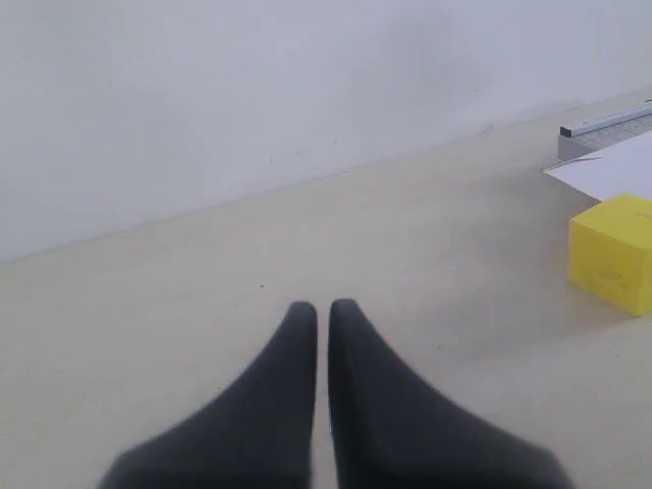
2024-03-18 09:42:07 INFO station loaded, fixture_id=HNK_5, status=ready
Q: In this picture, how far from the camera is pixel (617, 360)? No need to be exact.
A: 336 mm
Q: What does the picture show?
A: Two dark gripper fingers point over a mostly empty pale beige surface, with a yellow block, a white sheet and a grey object at the right and a pale wall-like backdrop behind.
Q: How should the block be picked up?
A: Grip it gently by two opposite sides and lift it straight up, without catching the sheet beside it.
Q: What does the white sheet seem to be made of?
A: It looks like it is made of paper.
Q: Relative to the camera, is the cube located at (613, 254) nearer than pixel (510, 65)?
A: yes
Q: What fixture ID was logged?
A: HNK_5
